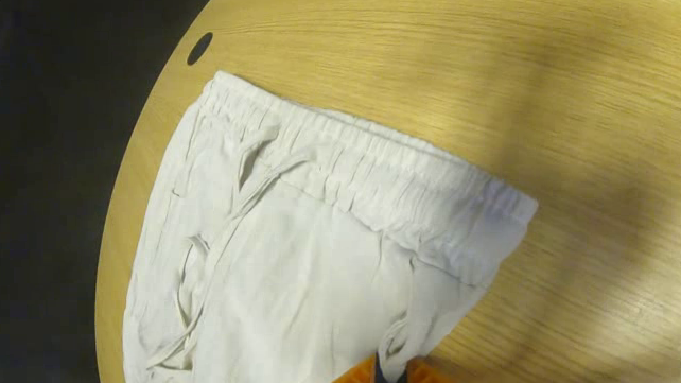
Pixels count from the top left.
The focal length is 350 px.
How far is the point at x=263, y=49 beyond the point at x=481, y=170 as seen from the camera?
by 15.5cm
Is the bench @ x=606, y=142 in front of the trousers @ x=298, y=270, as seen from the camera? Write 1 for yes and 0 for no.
1
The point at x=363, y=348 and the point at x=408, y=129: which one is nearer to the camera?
The point at x=363, y=348 is nearer.
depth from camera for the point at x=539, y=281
Approximately 10.6cm.
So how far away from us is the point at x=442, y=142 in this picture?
It's about 14.8cm away.
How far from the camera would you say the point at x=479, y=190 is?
I'd estimate 12.7cm.
